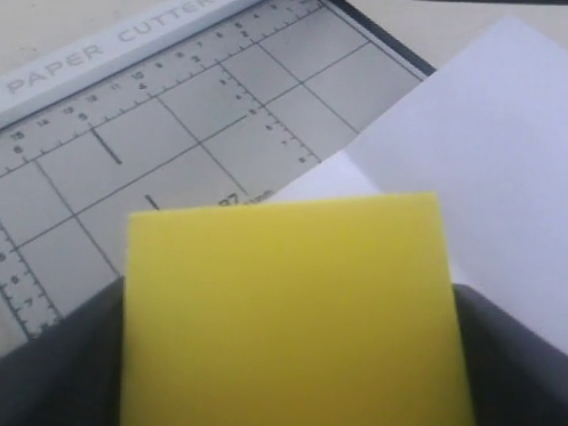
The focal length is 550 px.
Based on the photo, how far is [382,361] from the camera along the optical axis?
99 mm

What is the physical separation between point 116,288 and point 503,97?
16.1 cm

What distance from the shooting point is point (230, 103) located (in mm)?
217

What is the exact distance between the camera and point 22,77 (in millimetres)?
211

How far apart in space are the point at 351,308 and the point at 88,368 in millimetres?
45

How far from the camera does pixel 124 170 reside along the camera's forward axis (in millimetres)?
199

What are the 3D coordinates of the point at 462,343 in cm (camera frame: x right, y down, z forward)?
(3.4, 2.5, 10.5)

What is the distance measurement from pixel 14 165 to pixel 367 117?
0.131m

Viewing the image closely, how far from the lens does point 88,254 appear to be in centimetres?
18.2

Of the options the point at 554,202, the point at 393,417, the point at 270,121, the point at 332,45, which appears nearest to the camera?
the point at 393,417

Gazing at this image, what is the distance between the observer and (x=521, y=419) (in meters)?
0.083

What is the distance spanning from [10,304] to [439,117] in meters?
0.159

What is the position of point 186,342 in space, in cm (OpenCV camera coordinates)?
(-1.7, 2.3, 9.9)

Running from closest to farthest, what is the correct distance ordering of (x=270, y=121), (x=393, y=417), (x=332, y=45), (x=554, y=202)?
(x=393, y=417) < (x=554, y=202) < (x=270, y=121) < (x=332, y=45)

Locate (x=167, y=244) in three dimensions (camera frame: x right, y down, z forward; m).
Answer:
(-0.022, 0.006, 0.106)

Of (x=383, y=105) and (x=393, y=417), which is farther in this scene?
(x=383, y=105)

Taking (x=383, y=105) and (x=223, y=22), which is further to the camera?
(x=223, y=22)

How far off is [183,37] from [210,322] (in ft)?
0.546

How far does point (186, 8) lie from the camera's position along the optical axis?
23.4 cm

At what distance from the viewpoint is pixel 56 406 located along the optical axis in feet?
0.253

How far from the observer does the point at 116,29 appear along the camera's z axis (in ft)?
0.742

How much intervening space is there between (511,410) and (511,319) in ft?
0.064

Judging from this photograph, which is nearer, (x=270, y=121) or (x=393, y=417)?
(x=393, y=417)
